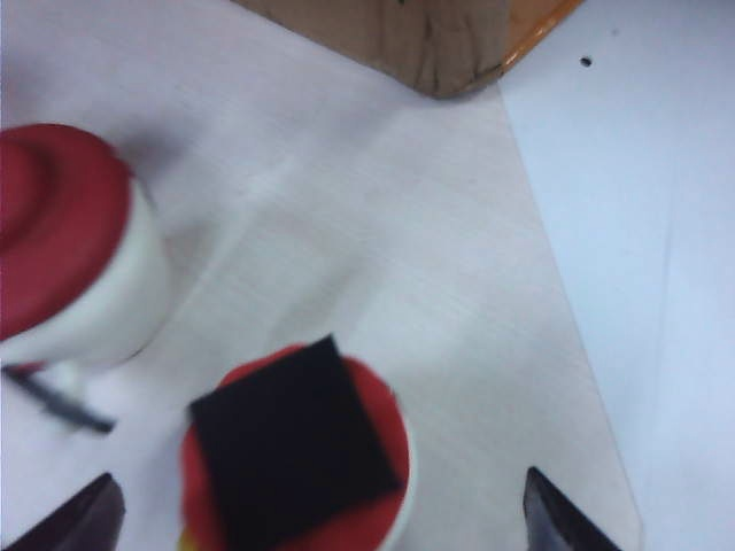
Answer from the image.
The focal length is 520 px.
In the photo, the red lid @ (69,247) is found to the left of the gripper.
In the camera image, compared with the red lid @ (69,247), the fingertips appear lower.
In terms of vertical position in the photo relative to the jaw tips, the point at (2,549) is further down.
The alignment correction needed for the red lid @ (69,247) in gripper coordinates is 6.5 cm left and 2.2 cm up.
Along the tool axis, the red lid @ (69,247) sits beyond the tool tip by 4.6 cm.
